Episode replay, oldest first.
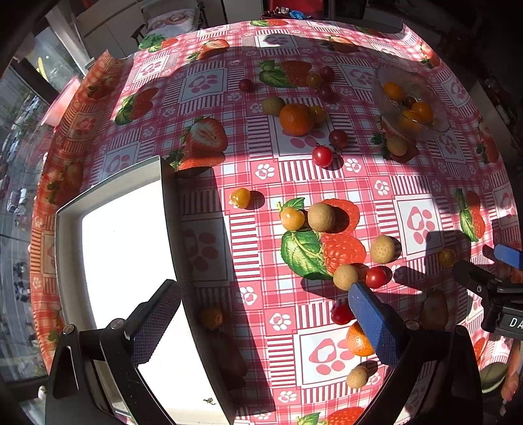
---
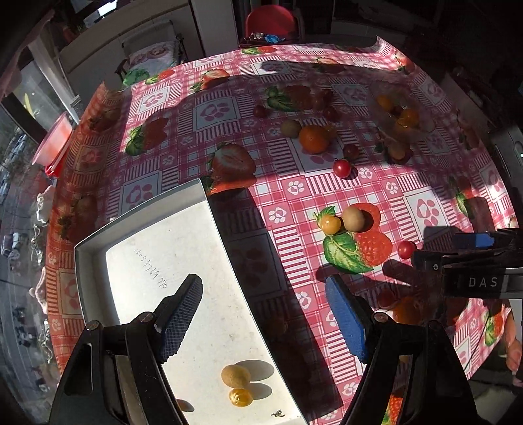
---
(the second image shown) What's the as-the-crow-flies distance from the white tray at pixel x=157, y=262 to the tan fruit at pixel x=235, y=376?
~6in
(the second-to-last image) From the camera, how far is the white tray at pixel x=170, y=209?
~7in
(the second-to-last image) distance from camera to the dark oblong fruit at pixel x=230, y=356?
~7in
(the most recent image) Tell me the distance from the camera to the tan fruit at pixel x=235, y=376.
~6in
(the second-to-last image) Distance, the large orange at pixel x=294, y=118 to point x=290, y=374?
~10in
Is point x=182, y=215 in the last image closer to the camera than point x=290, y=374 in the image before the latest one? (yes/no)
no
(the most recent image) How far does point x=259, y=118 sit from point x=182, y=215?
~7in
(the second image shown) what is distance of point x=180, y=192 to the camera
~8in
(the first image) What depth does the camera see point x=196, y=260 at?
~7in
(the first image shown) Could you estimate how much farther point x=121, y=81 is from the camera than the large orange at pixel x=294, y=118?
~3in
